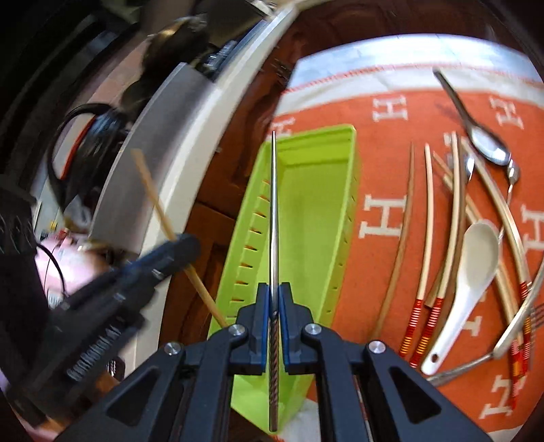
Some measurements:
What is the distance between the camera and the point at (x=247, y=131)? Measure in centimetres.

It's 36.3 cm away.

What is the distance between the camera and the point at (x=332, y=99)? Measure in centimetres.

It's 25.6 cm away.

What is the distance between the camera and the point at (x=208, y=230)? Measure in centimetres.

It's 33.0 cm away.

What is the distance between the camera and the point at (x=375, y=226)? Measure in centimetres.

It's 17.7 cm away.

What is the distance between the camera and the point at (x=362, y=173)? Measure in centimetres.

It's 19.9 cm away.

